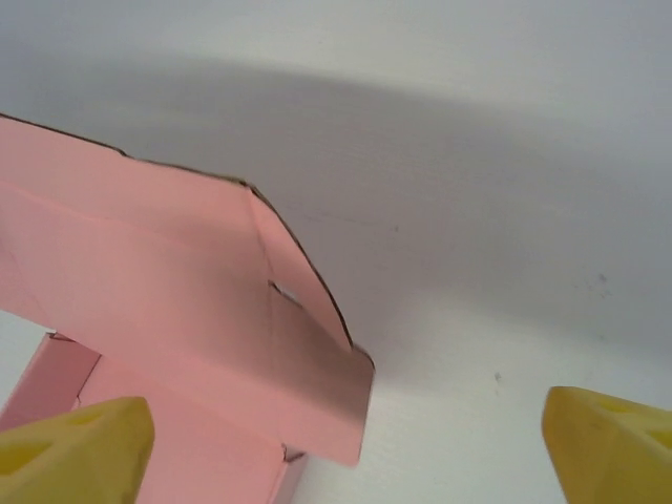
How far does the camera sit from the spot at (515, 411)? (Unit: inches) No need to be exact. Looks like 8 in.
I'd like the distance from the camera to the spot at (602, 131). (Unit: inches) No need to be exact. Maybe 9 in.
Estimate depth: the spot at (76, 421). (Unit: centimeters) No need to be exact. 8 cm, roughly.
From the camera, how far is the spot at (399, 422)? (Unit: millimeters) I'd estimate 208 mm.
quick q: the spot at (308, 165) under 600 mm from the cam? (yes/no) yes
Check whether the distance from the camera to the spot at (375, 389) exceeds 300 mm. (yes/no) no
